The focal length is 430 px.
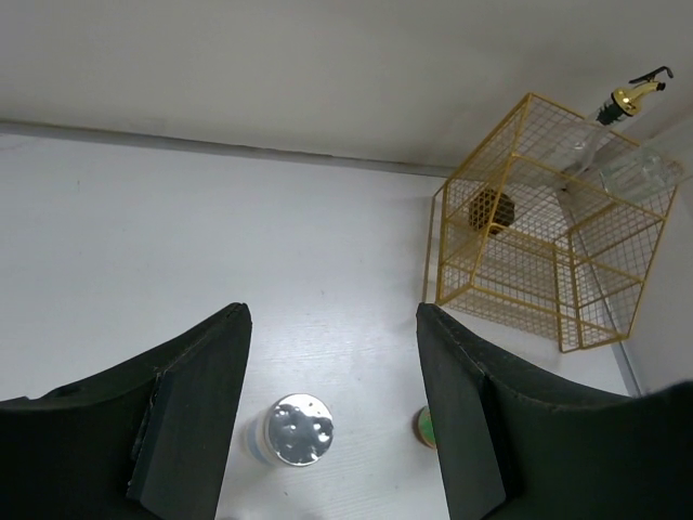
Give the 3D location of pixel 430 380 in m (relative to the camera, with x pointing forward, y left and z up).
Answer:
(0.123, -0.023, -0.033)

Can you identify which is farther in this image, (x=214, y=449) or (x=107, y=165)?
(x=107, y=165)

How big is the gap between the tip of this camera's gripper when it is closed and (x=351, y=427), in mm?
405

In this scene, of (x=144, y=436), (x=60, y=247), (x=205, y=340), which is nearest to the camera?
(x=144, y=436)

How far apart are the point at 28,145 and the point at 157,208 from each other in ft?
0.552

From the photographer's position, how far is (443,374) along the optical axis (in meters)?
0.107

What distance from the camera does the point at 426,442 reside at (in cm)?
53.3

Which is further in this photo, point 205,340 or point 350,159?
point 350,159

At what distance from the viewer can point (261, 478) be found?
45.8cm

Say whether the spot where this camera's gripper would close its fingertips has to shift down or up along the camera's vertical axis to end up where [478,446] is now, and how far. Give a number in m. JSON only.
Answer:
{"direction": "down", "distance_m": 0.018}

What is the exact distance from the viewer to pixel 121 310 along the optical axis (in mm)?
478

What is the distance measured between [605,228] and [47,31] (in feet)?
2.827

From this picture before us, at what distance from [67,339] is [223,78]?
0.350m

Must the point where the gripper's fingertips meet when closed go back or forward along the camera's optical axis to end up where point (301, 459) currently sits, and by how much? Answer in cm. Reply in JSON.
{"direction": "forward", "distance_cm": 19.2}

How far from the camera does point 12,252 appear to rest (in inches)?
18.22

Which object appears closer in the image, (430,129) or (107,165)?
(107,165)

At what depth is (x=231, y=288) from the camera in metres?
0.532

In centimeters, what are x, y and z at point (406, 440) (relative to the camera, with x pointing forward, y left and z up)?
(53.0, -7.1, -21.9)

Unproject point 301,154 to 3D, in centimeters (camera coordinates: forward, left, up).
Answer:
(65.5, 7.4, 17.2)

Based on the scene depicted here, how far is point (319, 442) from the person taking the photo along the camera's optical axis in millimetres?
352

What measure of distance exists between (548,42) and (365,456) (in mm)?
573

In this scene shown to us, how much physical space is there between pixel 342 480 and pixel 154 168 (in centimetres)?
46.0

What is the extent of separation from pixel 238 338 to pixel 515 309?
621 millimetres

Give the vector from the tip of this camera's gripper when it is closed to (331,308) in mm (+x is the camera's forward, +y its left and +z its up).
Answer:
(418, 18, -40)

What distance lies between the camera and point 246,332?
0.142 m

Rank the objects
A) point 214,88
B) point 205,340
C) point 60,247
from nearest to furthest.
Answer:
1. point 205,340
2. point 60,247
3. point 214,88

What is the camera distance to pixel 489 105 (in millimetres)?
640
